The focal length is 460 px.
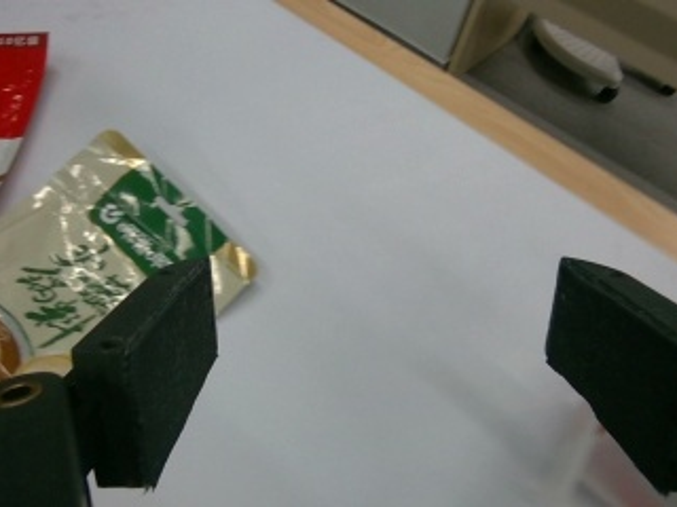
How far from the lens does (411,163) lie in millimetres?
369

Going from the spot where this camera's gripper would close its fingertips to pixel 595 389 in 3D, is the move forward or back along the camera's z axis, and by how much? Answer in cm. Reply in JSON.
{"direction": "back", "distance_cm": 2.9}

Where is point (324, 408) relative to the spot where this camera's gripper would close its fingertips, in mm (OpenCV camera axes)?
(-17, 76, 132)

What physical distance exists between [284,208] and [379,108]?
147mm

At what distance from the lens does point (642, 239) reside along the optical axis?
36.5cm

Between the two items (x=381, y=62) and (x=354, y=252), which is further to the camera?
(x=381, y=62)

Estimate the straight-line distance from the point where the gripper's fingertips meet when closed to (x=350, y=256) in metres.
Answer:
0.19

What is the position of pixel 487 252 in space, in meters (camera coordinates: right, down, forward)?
(0.107, -0.001, 0.329)

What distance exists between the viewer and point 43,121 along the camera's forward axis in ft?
1.08

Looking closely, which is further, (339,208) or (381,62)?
(381,62)

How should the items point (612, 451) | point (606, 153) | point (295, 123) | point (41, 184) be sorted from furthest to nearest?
point (606, 153) → point (295, 123) → point (41, 184) → point (612, 451)

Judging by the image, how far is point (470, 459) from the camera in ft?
0.80

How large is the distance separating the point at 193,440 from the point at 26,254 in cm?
13.3

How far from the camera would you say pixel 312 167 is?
0.35 meters

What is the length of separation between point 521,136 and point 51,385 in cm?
46.5

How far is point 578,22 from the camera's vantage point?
3.943 feet

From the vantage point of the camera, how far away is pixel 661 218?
416mm

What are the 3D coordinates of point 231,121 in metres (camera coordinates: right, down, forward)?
(-0.084, -0.104, 0.363)

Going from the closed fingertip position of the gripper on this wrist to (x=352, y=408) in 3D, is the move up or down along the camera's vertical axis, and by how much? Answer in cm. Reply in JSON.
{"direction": "down", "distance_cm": 7.7}

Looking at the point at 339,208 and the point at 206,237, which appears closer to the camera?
the point at 206,237

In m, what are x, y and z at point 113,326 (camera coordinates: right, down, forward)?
(-0.034, 0.011, 0.069)

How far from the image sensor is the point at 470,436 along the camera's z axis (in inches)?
9.83

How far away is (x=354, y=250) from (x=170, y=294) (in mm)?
235

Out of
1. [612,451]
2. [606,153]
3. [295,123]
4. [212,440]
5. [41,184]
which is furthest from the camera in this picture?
[606,153]

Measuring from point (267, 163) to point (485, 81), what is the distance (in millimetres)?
1476

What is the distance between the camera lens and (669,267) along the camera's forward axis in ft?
1.16

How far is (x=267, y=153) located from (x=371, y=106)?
0.370 ft
